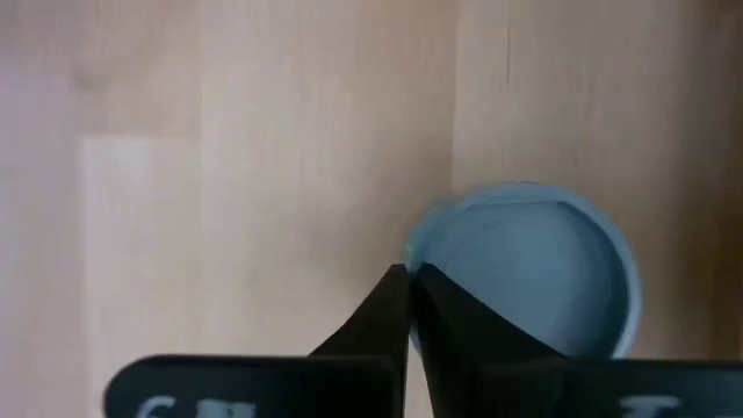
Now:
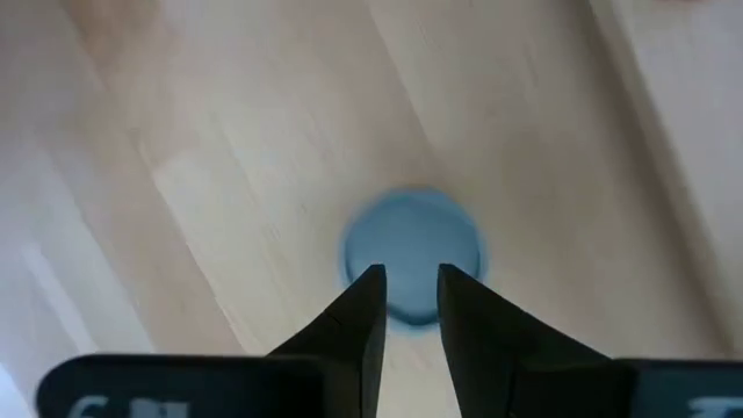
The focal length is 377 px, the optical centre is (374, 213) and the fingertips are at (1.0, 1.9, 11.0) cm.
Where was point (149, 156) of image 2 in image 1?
[89, 120]
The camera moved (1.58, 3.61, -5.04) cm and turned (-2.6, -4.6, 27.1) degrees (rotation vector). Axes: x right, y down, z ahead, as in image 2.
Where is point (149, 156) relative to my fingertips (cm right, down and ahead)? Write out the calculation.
Same point in image 1: (89, 120)
Lens distortion: small
Corrected for the turn = (89, 120) rotated by (2.6, 4.6, -27.1) degrees = (118, 235)
Disparity in y = 235 − 156 = 79 px
Pixels from centre = 235 − 213 = 22 px
Depth = (focal length × move down − pixels from centre × move ahead) / disparity = (377 × 3.61 − 22 × (-5.04)) / 79 = (1360.97 − (-110.88)) / 79 = 1471.85 / 79 = 18.6 cm
Right of the camera = (x − centre x) × depth / focal length = (149 − 374) × 18.6 / 377 = -11.1 cm
Down from the camera = (y − centre y) × depth / focal length = (156 − 213) × 18.6 / 377 = -2.8 cm
From the fingertips = (right, down, depth) − fingertips = (-11.1, -2.8, 18.6) − (1.0, 1.9, 11.0) = (-12.1, -4.7, 7.6) cm
Between the fingers? no
